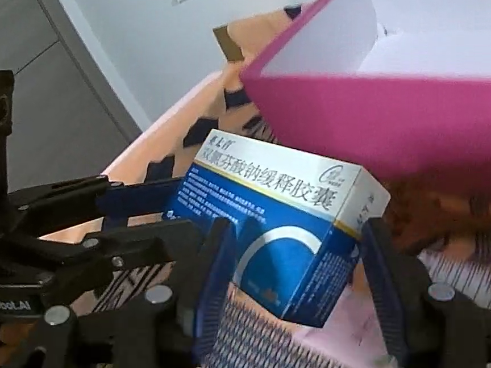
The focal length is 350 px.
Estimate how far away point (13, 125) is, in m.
1.029
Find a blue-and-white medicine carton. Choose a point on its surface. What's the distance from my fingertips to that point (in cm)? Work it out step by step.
Where the fingertips would meet: at (298, 235), depth ≈ 12.9 cm
Blue-and-white medicine carton: at (298, 209), depth ≈ 12.5 cm
Ahead = object depth - fingertip depth = 12.5 - 12.9 = -0.4 cm
Right of the fingertips ≈ 0.0 cm
Down from the fingertips ≈ -1.1 cm
Distance = √(ahead² + right² + down²) = √((-0.4)² + 0.0² + (-1.1)²) = 1.2 cm
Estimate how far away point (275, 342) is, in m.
0.202
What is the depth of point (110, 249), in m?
0.123
